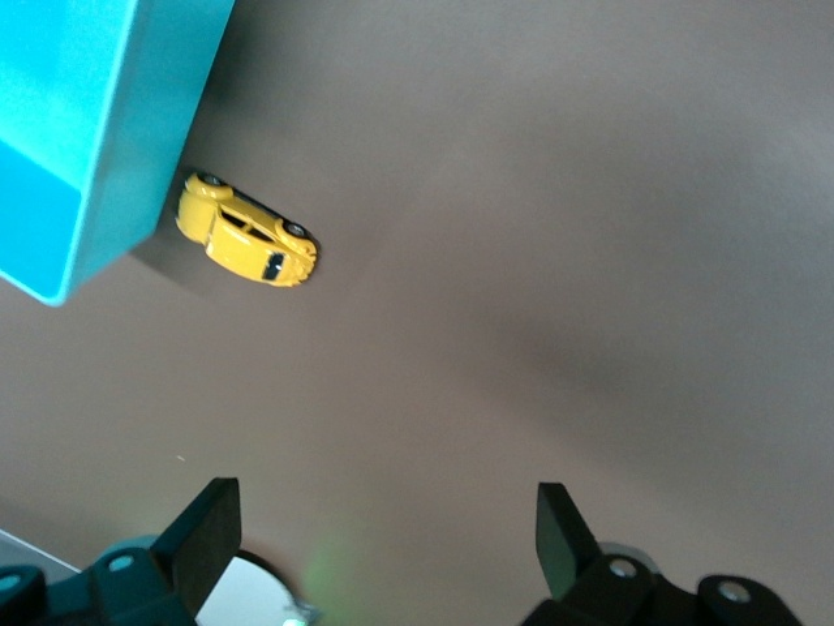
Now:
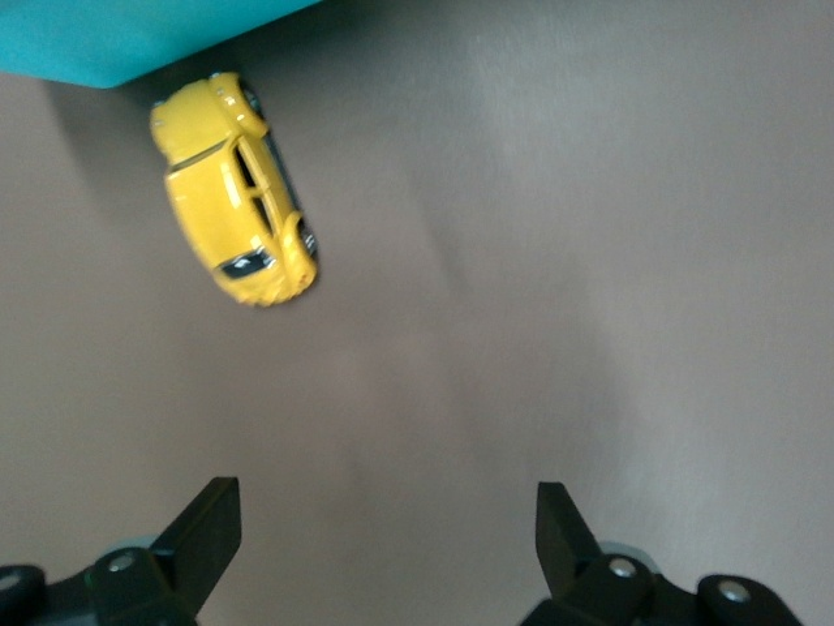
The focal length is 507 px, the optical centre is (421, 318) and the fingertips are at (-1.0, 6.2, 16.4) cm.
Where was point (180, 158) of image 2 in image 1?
[205, 239]
